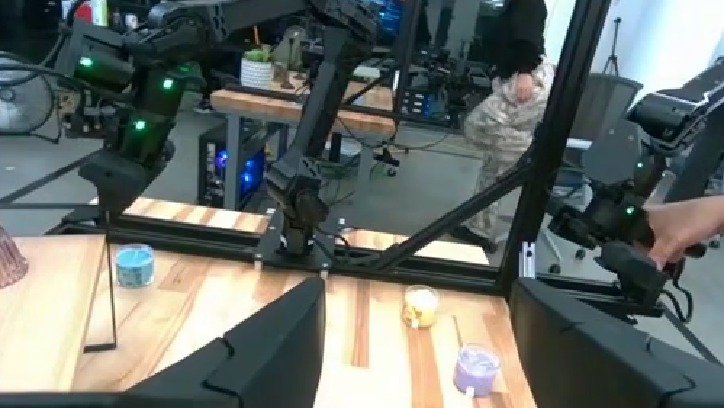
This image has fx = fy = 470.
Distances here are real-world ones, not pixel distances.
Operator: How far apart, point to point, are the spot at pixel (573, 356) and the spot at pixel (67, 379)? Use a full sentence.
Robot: The distance of the spot at pixel (573, 356) from the spot at pixel (67, 379) is about 36.2 centimeters.
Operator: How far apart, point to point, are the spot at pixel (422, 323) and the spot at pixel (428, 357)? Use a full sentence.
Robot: The distance of the spot at pixel (422, 323) from the spot at pixel (428, 357) is about 6.8 centimeters.
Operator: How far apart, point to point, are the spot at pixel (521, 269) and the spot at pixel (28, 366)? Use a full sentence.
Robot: The distance of the spot at pixel (521, 269) from the spot at pixel (28, 366) is about 68.2 centimeters.
